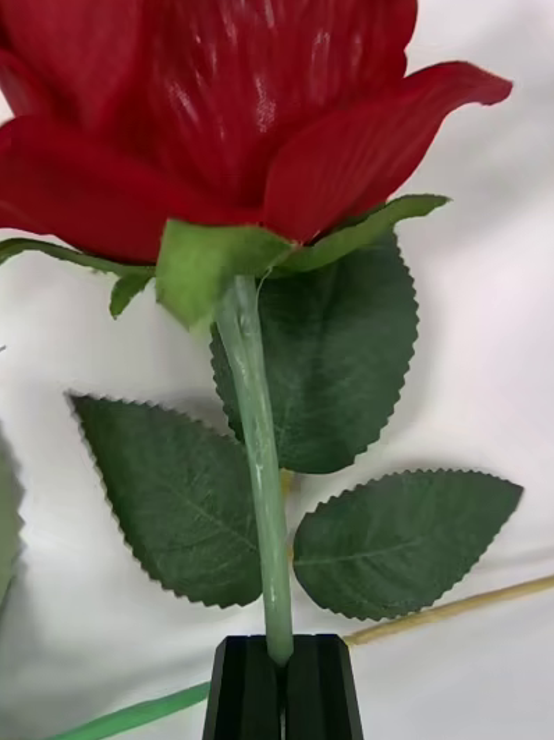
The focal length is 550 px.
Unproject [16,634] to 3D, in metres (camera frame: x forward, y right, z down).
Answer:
(0.130, -0.063, 0.064)

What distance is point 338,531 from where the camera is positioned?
130 millimetres

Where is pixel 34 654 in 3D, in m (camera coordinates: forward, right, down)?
(0.130, -0.059, 0.069)

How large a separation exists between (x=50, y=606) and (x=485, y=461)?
110mm

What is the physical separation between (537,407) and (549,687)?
70 millimetres

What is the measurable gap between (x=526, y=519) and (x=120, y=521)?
0.319 ft

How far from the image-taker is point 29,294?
0.127 meters

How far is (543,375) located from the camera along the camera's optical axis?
13.1 cm

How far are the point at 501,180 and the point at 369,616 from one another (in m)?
0.108

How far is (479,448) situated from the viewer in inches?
5.16

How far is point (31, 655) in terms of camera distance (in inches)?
5.12

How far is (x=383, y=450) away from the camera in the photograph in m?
0.130

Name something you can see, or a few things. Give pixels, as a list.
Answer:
- red rose (209,87)

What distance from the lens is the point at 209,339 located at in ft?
0.418

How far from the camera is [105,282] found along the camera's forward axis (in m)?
0.127
